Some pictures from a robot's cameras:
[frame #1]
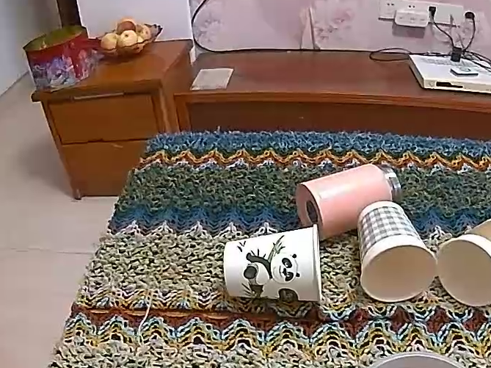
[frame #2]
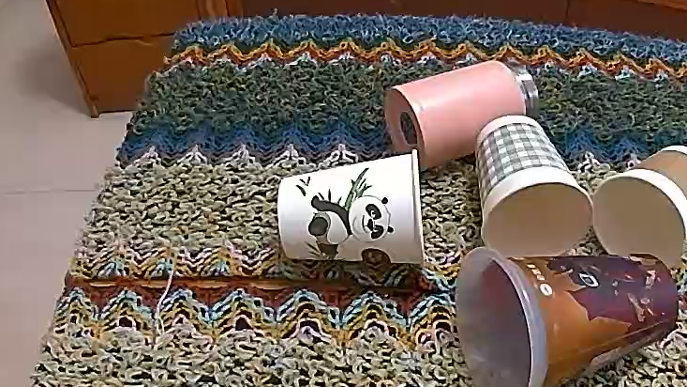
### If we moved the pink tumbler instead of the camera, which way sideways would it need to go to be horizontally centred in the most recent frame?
left

